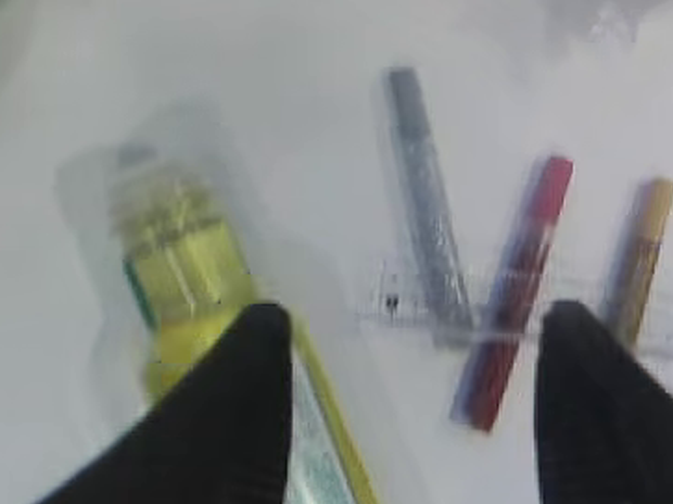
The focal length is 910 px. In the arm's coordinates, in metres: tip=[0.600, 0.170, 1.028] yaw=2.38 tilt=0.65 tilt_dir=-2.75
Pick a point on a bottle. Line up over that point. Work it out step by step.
Bottle: at (186, 269)
Where the gripper would land: (211, 336)
Offset right in the picture ~ -0.014 m
Offset up in the picture ~ 0.024 m
Picture right, in the arm's axes = (cos(yaw), sin(yaw)) = (cos(2.38), sin(2.38)) = (-0.724, 0.690)
Picture up, in the arm's axes = (-sin(yaw), cos(yaw)) = (-0.690, -0.724)
Move = offset right * picture right + offset up * picture up = -0.014 * (-0.724, 0.690) + 0.024 * (-0.690, -0.724) = (-0.006, -0.027) m
Goal = tip + move = (0.600, 0.170) + (-0.006, -0.027) = (0.594, 0.143) m
Distance to move = sqrt((-0.006)**2 + (-0.027)**2) = 0.028 m
Lined up to begin with (within 0.02 m)? 0.028 >= 0.02, so no
